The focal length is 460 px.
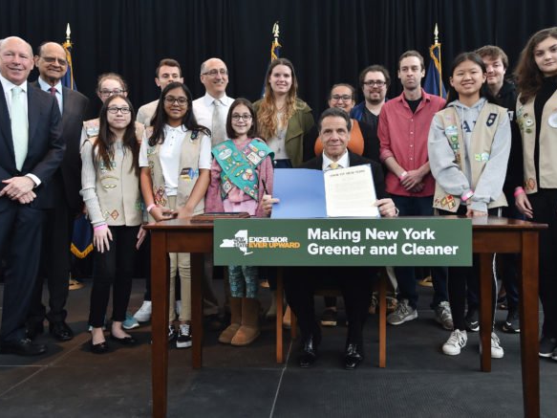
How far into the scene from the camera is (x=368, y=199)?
177cm

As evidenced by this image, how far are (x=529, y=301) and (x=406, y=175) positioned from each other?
4.29ft

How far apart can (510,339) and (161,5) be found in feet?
14.7

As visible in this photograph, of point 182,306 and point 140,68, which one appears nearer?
point 182,306

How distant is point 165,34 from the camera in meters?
4.90

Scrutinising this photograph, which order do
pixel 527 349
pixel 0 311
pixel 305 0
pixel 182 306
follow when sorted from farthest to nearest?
pixel 305 0 → pixel 0 311 → pixel 182 306 → pixel 527 349

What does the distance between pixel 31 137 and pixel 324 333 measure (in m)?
1.97

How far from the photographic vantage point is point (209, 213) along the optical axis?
2.11 metres

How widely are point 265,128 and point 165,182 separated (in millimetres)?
751

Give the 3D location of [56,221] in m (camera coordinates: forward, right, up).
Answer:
(2.83, -1.30, -0.07)

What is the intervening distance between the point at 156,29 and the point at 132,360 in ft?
11.9

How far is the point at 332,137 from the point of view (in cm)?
237

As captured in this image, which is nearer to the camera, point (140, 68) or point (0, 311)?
point (0, 311)

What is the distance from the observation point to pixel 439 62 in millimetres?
4350

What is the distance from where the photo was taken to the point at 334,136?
2.36 metres

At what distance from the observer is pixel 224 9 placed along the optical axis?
4.77 m

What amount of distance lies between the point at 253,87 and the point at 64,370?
130 inches

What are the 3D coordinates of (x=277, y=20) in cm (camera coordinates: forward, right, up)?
(477, 0, 194)

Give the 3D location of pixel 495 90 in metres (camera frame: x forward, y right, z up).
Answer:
(2.87, 1.39, 0.76)

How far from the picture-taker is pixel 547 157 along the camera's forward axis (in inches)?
86.8

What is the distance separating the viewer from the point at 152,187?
2709mm

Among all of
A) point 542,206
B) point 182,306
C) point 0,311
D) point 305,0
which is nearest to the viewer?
point 542,206

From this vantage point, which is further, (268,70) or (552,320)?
(268,70)
